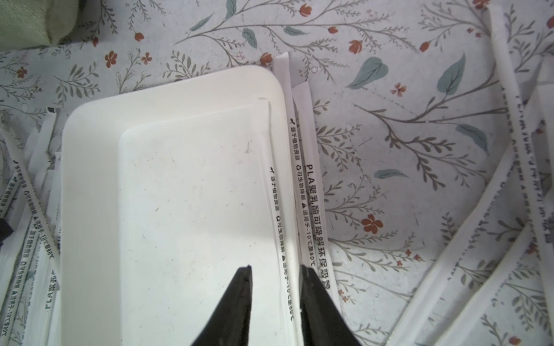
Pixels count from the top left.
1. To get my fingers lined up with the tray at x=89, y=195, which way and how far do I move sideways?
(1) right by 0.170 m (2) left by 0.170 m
(2)
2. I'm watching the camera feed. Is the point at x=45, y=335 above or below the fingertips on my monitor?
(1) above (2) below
(2)
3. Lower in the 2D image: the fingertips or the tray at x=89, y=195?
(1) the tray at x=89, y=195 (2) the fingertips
(2)
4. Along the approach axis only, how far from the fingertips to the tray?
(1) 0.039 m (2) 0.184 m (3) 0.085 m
(3)
